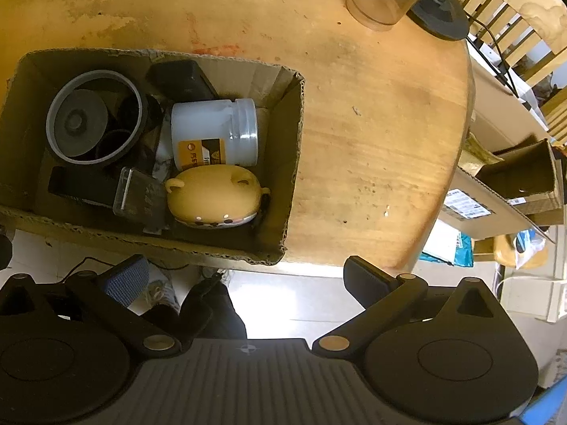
the white plastic jar grasp width (cm): 6.1
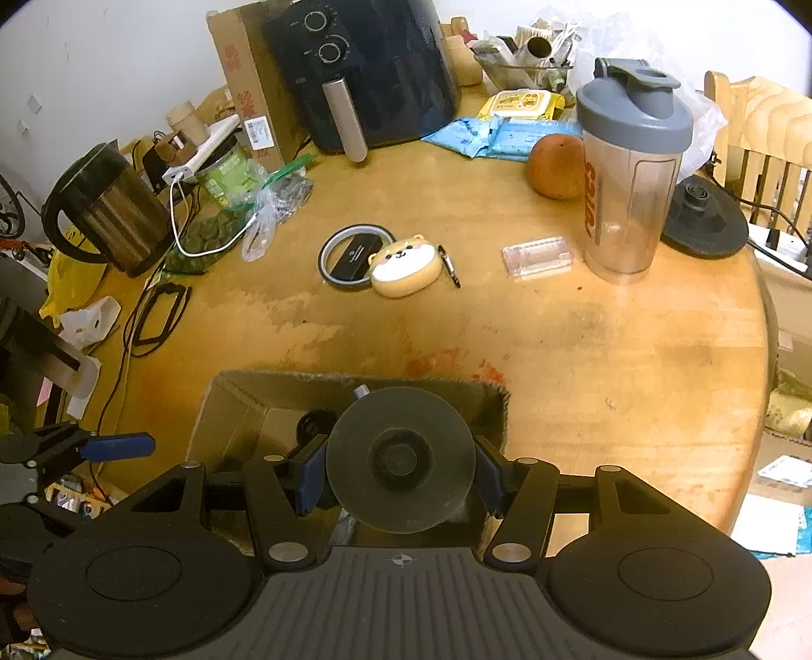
the disc seen at (401, 457) grasp width (cm): 5.0
